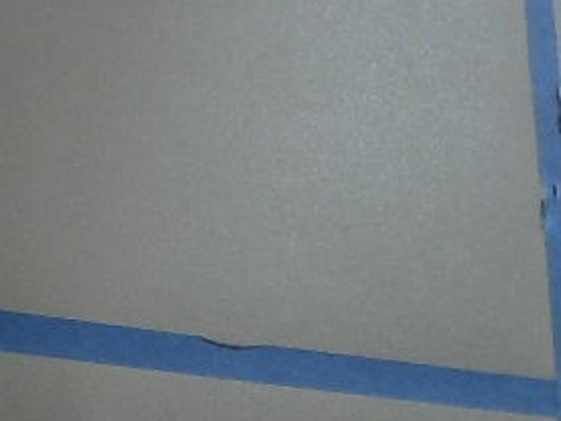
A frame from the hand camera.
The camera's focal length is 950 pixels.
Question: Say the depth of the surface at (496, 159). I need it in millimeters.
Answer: Around 285 mm.

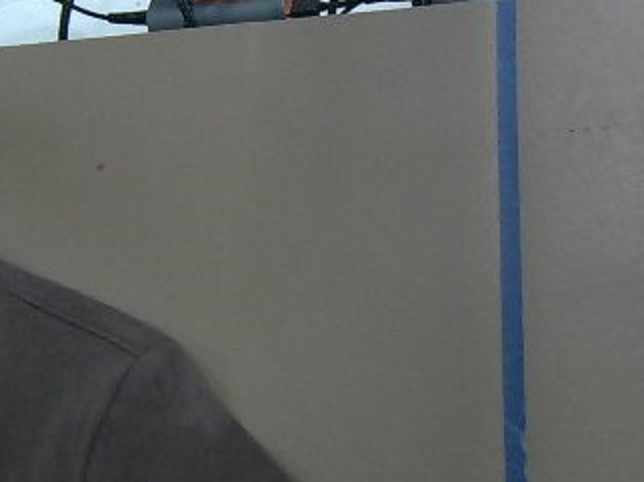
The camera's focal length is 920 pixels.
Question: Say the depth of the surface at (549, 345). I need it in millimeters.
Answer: Around 396 mm.

